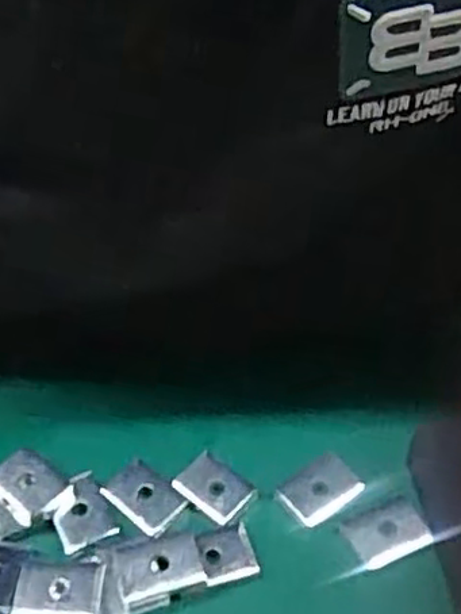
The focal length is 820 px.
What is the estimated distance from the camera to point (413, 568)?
0.292 m

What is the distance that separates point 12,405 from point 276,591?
0.421 feet

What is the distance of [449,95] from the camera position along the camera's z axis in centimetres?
23.3

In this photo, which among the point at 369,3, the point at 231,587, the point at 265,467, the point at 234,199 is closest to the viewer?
the point at 369,3

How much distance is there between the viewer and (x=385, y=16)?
0.666ft

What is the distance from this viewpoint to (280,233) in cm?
27.6

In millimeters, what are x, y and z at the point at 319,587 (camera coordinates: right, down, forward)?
(30, 95, 286)

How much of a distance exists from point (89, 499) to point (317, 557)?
84mm

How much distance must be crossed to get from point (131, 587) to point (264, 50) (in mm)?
177

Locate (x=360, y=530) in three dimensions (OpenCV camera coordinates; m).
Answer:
(0.046, 0.079, 0.298)

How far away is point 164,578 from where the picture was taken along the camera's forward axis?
0.279 metres

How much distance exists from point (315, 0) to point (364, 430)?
0.177m

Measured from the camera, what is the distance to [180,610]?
0.899ft

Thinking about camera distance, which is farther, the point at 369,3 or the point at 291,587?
the point at 291,587

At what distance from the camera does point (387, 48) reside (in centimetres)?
21.0

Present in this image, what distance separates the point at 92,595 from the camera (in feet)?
0.894

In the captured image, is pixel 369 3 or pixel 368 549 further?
pixel 368 549

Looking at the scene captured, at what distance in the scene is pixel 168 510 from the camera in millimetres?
302

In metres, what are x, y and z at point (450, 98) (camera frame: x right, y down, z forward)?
(0.064, -0.060, 0.234)

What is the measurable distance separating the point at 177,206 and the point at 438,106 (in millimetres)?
84

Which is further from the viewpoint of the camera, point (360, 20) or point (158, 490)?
point (158, 490)

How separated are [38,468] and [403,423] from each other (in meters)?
0.141

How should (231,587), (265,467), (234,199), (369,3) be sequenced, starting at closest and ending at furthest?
(369,3), (234,199), (231,587), (265,467)
